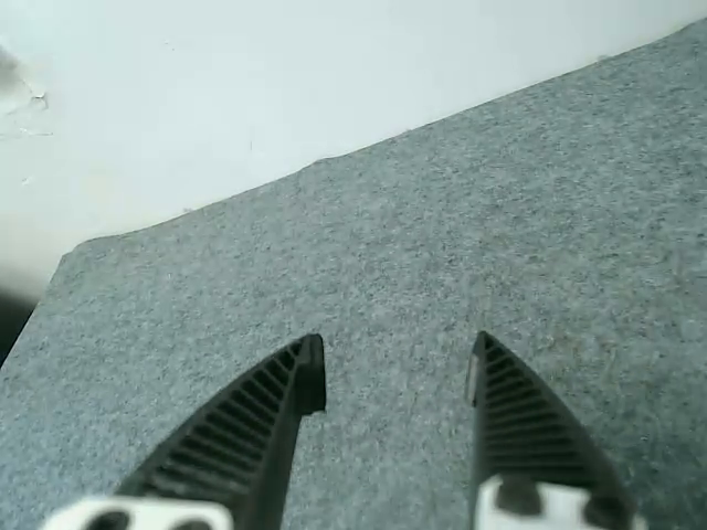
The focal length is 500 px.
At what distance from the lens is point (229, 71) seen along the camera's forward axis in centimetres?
51.2

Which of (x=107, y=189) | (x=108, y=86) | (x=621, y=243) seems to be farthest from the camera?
(x=107, y=189)

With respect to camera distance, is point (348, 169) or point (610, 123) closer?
point (610, 123)

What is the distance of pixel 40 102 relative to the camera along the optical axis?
0.523 m

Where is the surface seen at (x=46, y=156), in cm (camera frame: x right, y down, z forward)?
(-34.4, -12.5, 56.5)

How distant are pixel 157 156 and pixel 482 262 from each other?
1.280 feet

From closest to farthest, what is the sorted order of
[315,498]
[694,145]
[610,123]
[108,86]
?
[315,498]
[694,145]
[610,123]
[108,86]

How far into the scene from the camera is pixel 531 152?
1.528ft

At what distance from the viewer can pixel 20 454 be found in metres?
0.419

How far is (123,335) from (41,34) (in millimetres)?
299

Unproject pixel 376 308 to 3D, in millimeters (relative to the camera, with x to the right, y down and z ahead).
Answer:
(19, 33, 396)

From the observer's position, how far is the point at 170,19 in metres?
0.477

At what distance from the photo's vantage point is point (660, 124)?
0.434 m

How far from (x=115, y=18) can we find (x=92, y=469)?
401 mm

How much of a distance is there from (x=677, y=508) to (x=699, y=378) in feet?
0.247

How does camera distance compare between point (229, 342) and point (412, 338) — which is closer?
point (412, 338)

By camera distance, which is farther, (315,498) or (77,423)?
(77,423)

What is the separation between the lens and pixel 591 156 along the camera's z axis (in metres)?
0.435

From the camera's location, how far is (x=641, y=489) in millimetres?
247

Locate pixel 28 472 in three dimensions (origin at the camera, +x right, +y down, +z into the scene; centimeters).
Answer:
(-26.1, 16.5, 40.2)

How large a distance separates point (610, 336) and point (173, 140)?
474 millimetres

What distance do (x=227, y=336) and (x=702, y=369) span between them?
0.341 meters

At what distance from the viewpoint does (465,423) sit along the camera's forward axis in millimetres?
303
